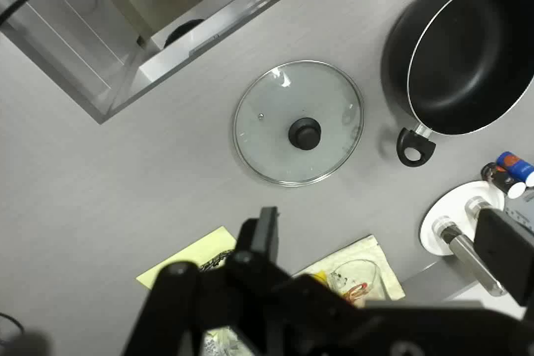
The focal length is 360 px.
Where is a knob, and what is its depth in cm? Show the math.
Location: (305, 130)
Endpoints: (304, 117), (304, 150)
Size in pixels = 150 - 117 = 33 px
True size ≈ 5.9 cm
Depth = focal length × true size / size in pixels = 360 × 5.9 / 33 = 64.4 cm
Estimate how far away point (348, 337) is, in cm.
7.7
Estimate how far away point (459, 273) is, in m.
0.937
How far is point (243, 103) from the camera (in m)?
0.618
